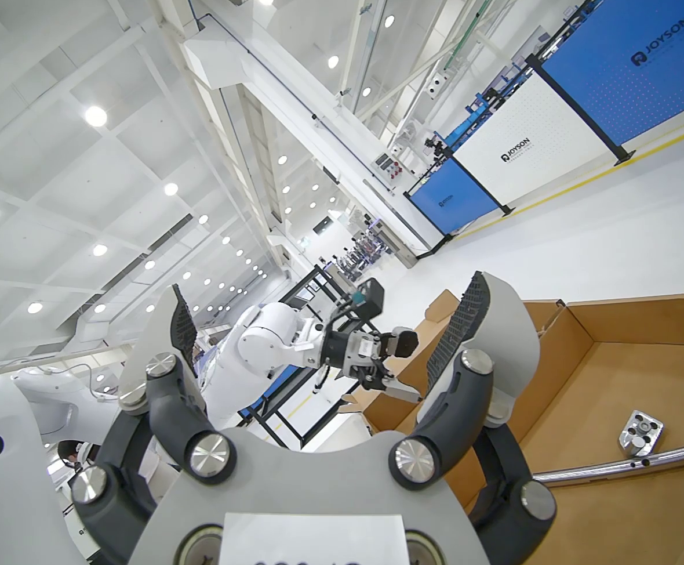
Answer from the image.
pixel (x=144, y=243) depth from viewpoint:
4.00 metres.
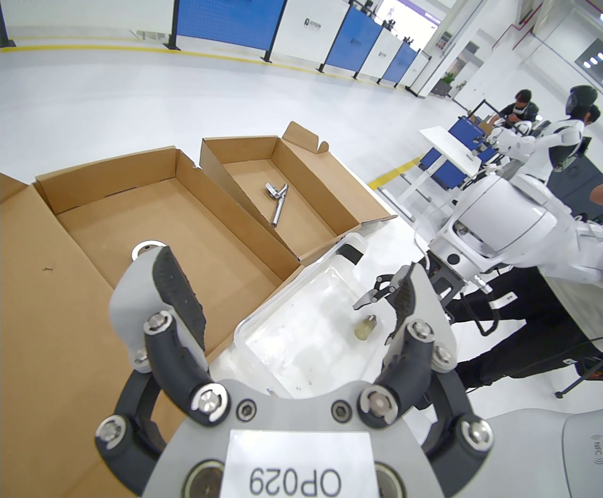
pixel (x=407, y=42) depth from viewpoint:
4.16 metres.
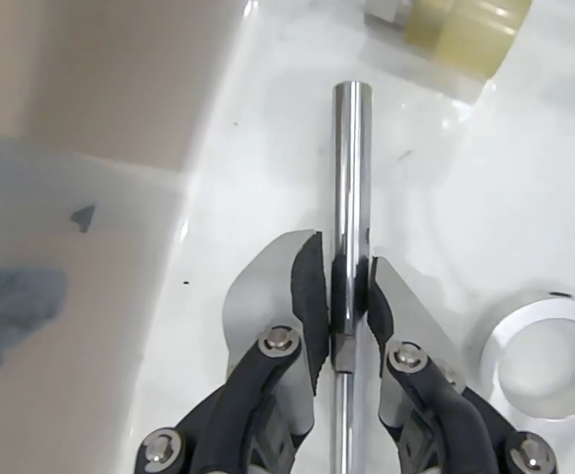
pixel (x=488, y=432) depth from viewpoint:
0.07 metres.
